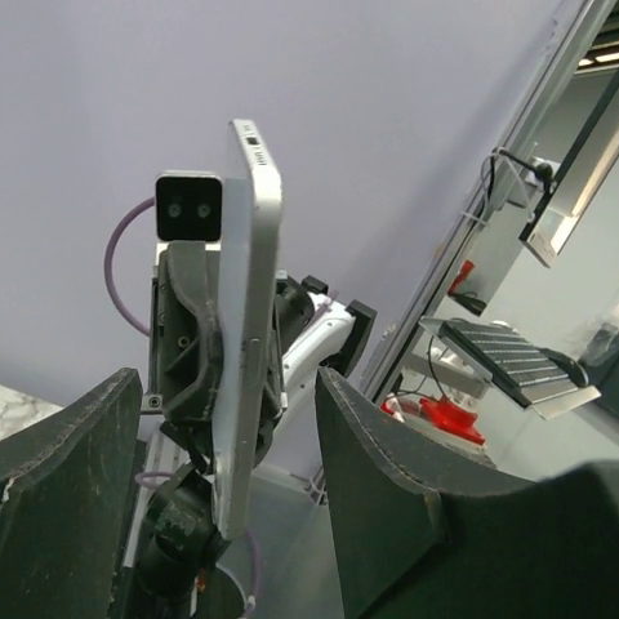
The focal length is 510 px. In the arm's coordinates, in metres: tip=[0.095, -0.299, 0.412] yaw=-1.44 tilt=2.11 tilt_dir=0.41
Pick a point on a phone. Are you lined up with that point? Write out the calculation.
Phone: at (253, 205)
Going straight down, the gripper lands at: (227, 379)
Offset right in the picture ~ -0.014 m, ignoring height (the point only appears right of the landing spot because of the viewpoint)
Offset up in the picture ~ -0.015 m, ignoring height (the point only appears above the landing spot because of the viewpoint)
Picture right, in the arm's axes = (cos(yaw), sin(yaw)) = (cos(-1.44), sin(-1.44)) = (0.130, -0.991)
Picture up, in the arm's axes = (-sin(yaw), cos(yaw)) = (0.991, 0.130)
Move = offset right * picture right + offset up * picture up = -0.014 * (0.130, -0.991) + (-0.015) * (0.991, 0.130) = (-0.017, 0.012) m
Goal = tip + move = (0.095, -0.299) + (-0.017, 0.012) = (0.078, -0.287) m
Length of the move = sqrt((-0.017)**2 + 0.012**2) = 0.021 m
Lined up (within 0.02 m)? 0.021 >= 0.02, so no
